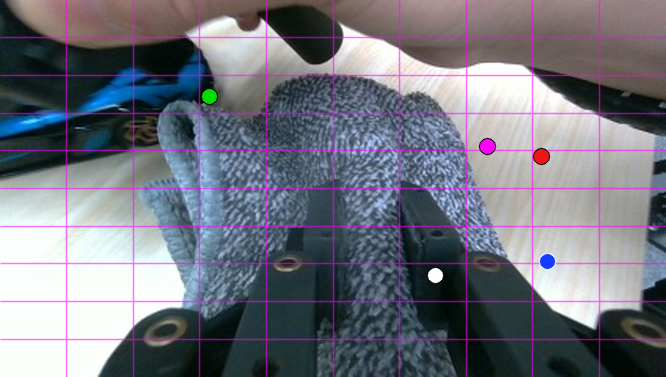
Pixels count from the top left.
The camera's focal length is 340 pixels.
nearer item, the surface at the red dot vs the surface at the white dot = the surface at the white dot
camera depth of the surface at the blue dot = 16.4 cm
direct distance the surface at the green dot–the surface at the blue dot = 18.1 cm
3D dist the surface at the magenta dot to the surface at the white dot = 14.4 cm
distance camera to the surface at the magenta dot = 18.8 cm
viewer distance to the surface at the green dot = 16.3 cm
